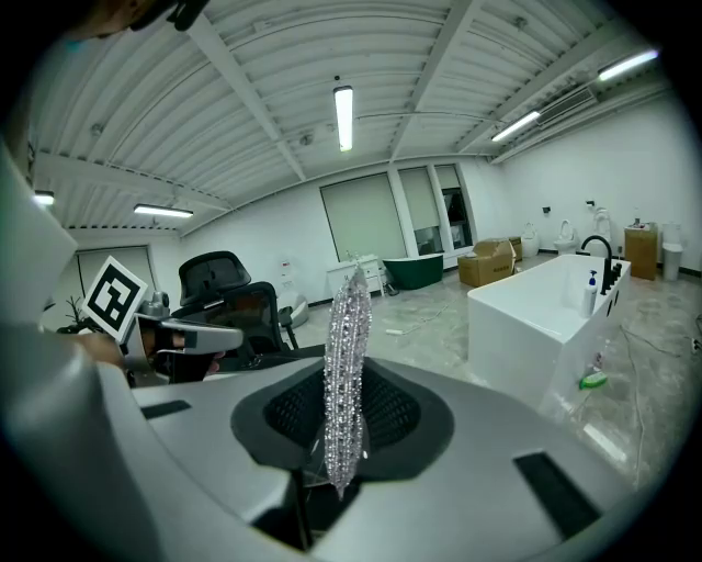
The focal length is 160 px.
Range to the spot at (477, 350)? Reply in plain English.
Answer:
I'd say 0.92 meters.
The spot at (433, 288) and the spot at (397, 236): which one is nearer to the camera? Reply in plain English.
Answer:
The spot at (433, 288) is closest.
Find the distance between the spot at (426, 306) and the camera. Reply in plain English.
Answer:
Depth: 2.19 meters.
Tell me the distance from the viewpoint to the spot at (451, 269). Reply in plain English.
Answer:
Close to 3.44 meters.
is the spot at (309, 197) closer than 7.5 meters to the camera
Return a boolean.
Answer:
True
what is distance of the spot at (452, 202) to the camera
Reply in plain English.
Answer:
3.42 meters from the camera.
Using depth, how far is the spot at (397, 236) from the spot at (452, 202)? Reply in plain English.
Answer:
Best guess: 1.67 meters.
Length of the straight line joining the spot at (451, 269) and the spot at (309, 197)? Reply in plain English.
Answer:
Roughly 3.51 meters.
